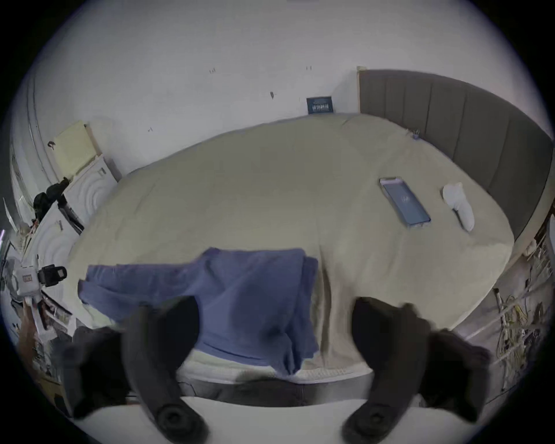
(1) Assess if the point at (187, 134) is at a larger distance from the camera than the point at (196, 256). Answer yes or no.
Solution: Yes.
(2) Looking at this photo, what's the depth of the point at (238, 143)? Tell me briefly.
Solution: 32.1 in from the camera.
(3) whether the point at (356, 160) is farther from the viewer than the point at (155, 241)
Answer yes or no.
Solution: Yes.
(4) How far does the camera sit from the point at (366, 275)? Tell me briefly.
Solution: The point at (366, 275) sits about 9.0 in away.
